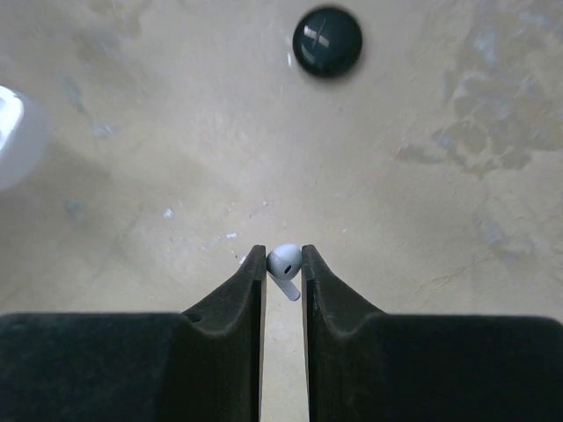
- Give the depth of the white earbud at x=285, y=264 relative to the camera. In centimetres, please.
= 14.0
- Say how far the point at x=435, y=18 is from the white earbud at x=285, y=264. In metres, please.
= 0.214
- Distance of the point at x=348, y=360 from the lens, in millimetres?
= 47
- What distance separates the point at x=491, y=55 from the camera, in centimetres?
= 23.7
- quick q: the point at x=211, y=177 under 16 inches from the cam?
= yep
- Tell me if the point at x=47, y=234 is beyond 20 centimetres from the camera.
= yep
